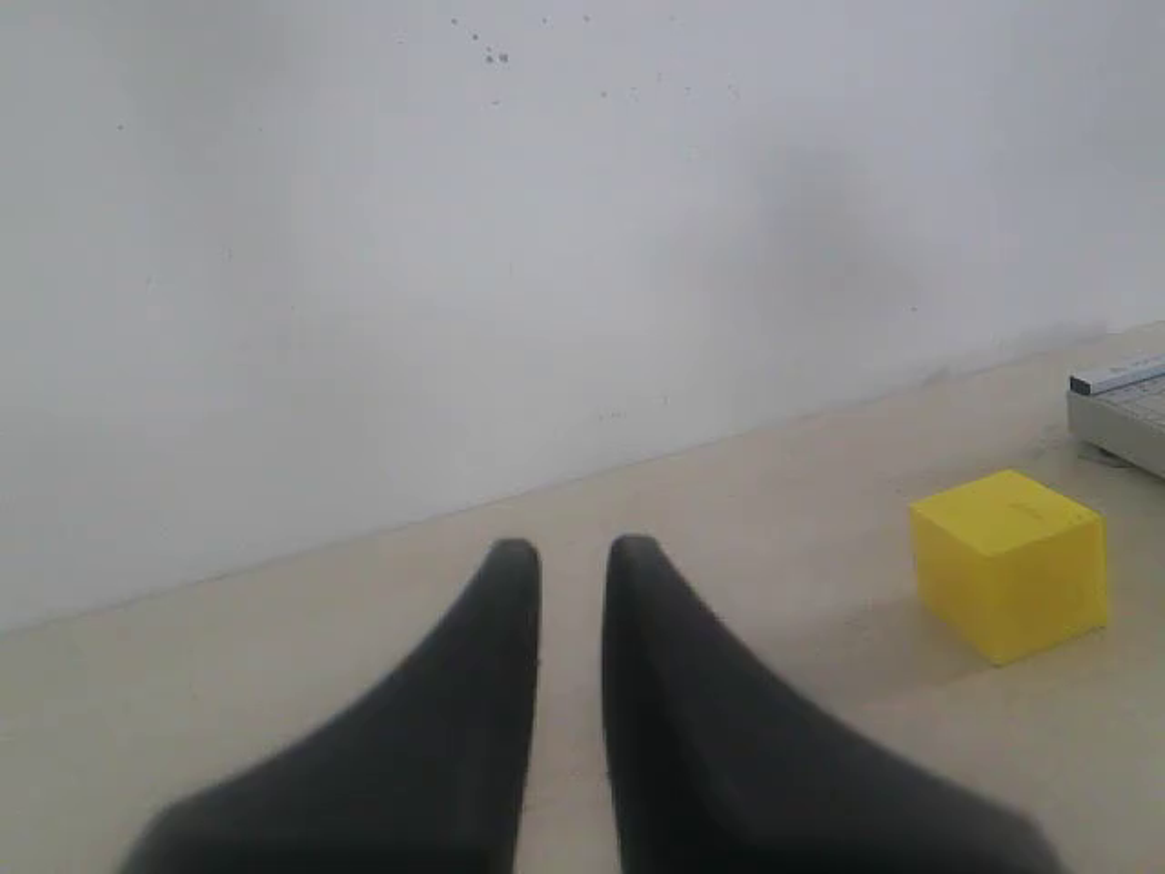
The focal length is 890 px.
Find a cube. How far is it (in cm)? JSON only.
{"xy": [1011, 563], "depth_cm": 40.4}
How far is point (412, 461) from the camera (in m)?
0.676
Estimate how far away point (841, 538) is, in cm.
54.6
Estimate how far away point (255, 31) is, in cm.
56.7
